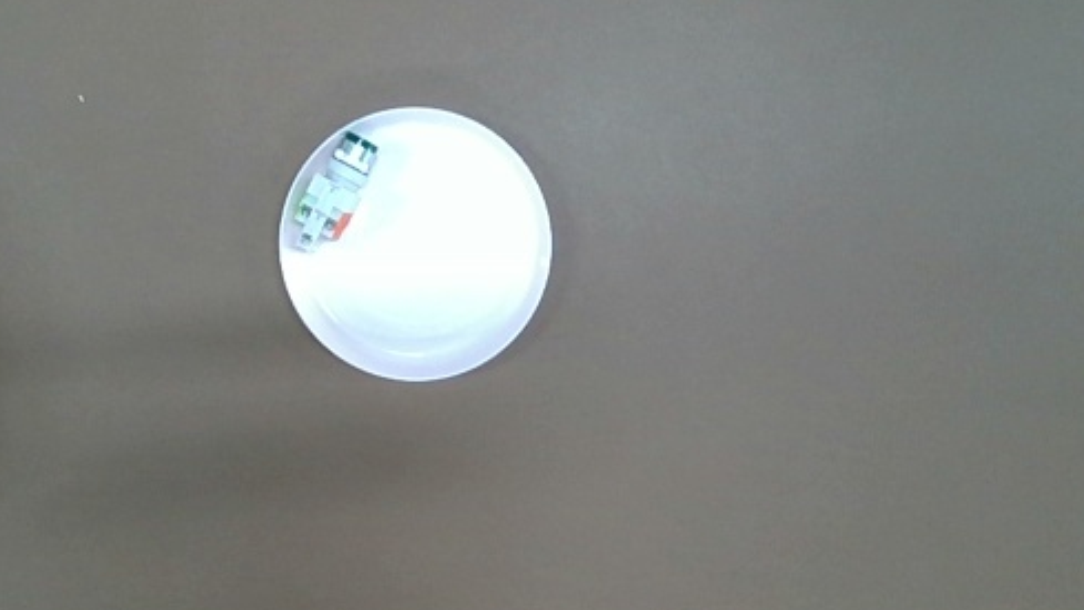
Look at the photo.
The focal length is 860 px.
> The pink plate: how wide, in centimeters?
roughly 18.6cm
